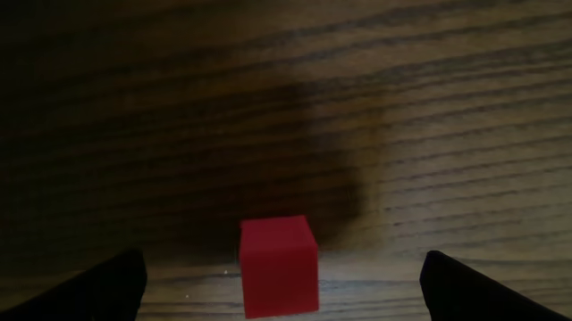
[request] Horizontal and vertical move so the jaws point at the red cube in centimeters? Format: JSON Use signs: + is right and down.
[reply] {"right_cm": 0.0, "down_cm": -0.3}
